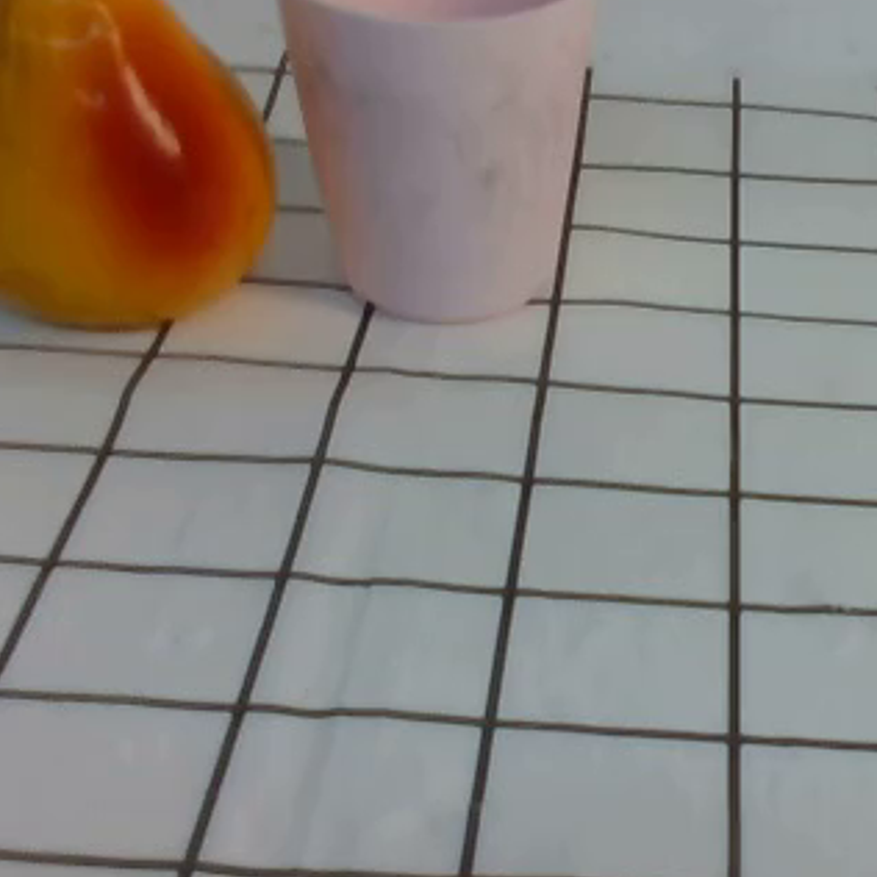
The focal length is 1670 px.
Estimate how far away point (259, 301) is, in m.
0.457
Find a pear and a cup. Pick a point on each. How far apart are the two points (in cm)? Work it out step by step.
Pear: at (92, 154), depth ≈ 40.1 cm
Cup: at (450, 179), depth ≈ 41.7 cm
Offset across the image ≈ 8.2 cm
Depth offset = 41.7 − 40.1 = 1.6 cm
Straight-line distance = √(offset across the image² + depth offset²) = √(8.2² + 1.6²) = 8.4 cm
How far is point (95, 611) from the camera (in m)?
0.366
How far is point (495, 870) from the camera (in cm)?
32.1
